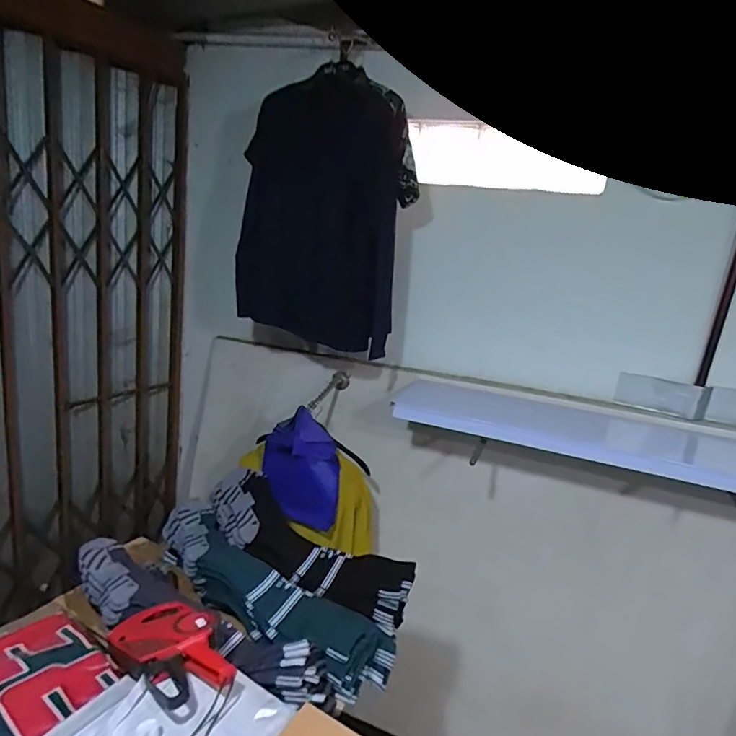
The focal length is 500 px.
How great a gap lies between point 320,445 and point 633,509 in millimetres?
928

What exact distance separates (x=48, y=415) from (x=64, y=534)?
452 millimetres

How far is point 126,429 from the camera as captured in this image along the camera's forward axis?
2007 mm

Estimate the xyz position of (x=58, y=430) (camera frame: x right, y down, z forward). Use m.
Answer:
(-1.126, 0.227, 1.814)

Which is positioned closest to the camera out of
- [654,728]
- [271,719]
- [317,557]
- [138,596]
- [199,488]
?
[271,719]

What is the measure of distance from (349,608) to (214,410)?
3.834 feet

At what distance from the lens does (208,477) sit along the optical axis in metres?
1.877

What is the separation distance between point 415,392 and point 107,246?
1.202 meters

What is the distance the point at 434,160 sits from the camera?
1.637 metres

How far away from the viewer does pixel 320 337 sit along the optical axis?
1.743m

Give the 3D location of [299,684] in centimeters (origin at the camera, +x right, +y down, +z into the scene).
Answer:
(-10.9, 50.1, 79.0)

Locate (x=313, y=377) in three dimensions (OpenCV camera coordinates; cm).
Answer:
(-19.4, 3.5, 178.0)

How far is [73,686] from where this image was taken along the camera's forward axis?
748mm

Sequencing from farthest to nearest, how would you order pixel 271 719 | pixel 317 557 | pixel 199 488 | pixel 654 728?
pixel 199 488 > pixel 654 728 > pixel 317 557 > pixel 271 719

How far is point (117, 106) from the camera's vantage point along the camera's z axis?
1.715 meters

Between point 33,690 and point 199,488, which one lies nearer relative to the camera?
point 33,690

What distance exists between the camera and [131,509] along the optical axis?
7.074ft

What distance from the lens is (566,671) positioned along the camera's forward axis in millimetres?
1492

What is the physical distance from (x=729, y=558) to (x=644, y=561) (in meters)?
0.204

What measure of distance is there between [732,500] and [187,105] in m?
2.155

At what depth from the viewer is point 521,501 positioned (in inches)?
61.30

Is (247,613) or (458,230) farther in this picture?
(458,230)

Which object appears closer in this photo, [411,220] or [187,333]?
[411,220]
